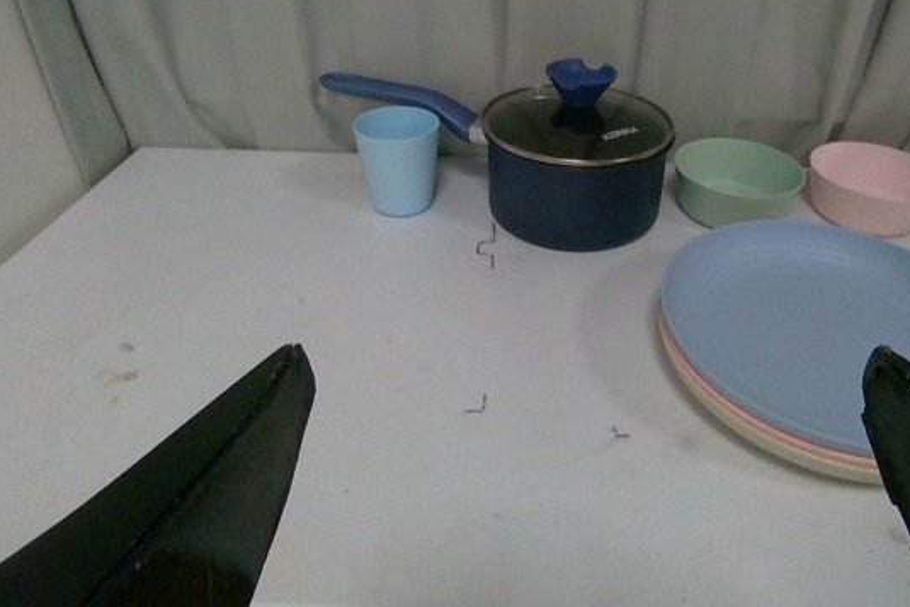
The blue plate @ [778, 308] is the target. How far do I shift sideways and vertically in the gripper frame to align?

right: 191 mm / down: 248 mm

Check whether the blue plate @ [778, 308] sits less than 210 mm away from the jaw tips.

no

